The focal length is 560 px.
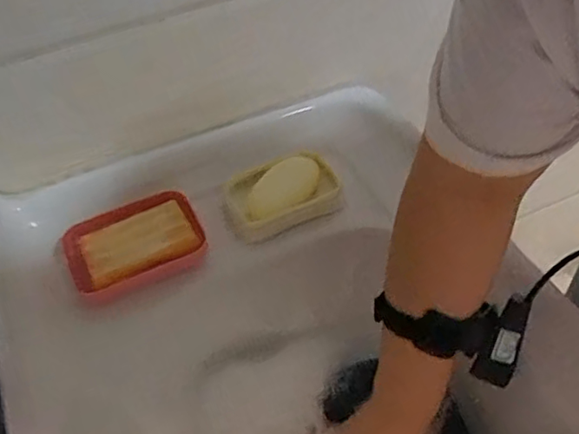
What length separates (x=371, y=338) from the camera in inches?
22.14

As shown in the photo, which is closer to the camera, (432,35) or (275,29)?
(275,29)

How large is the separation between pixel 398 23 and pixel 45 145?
410 mm

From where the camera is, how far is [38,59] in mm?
499

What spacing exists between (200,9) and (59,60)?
0.459 ft

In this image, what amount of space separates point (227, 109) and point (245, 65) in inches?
2.09

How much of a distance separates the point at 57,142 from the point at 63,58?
91 mm

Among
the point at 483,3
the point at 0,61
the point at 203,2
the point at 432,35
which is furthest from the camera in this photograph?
the point at 432,35

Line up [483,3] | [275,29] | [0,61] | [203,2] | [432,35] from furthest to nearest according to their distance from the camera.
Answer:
[432,35] → [275,29] → [203,2] → [0,61] → [483,3]

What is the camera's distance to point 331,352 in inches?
21.66

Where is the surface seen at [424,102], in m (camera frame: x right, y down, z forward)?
(0.167, -0.142, 0.707)

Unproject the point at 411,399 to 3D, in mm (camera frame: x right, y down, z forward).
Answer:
(102, 154, 480)

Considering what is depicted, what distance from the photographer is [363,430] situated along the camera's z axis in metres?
0.480

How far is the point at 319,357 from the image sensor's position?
54.7 cm

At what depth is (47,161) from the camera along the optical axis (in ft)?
1.851

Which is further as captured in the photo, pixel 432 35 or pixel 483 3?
pixel 432 35

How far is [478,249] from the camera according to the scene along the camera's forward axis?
43.1cm

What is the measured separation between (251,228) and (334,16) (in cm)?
24.9

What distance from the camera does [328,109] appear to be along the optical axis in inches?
26.49

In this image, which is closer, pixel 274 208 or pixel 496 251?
pixel 496 251

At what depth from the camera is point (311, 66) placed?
635 millimetres

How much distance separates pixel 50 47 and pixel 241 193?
0.750ft

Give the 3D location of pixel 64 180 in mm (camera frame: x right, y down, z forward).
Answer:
(-236, -39, 584)
